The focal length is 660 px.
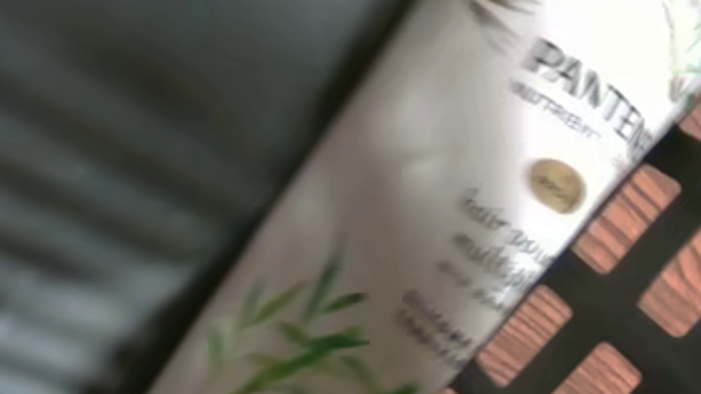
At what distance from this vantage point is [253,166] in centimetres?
15.0

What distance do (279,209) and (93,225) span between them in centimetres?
4.2

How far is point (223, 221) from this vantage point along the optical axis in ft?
0.50

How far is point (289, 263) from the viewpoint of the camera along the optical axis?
14.1 centimetres

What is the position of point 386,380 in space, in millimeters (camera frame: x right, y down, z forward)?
(7, 33, 117)

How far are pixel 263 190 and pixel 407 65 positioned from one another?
4.6 cm

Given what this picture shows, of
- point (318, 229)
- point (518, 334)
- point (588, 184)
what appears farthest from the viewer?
point (518, 334)

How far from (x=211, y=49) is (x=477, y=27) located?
0.05m

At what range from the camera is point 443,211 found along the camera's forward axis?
0.392 feet

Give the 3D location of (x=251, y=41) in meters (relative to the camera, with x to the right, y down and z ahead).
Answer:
(-0.021, -0.032, 0.139)

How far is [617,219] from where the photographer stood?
155mm

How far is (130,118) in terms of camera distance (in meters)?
0.14

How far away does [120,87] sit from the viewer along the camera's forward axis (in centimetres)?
13.6

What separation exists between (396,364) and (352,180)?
1.51 inches

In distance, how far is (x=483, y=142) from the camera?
0.12 metres

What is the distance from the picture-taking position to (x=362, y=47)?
145 mm

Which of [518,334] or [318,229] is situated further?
[518,334]

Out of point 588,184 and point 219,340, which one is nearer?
point 588,184

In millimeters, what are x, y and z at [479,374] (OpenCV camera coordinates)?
(33, 45, 164)

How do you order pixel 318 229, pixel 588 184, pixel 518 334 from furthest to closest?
pixel 518 334 → pixel 318 229 → pixel 588 184

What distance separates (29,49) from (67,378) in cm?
8.1

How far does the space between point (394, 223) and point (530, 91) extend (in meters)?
0.03
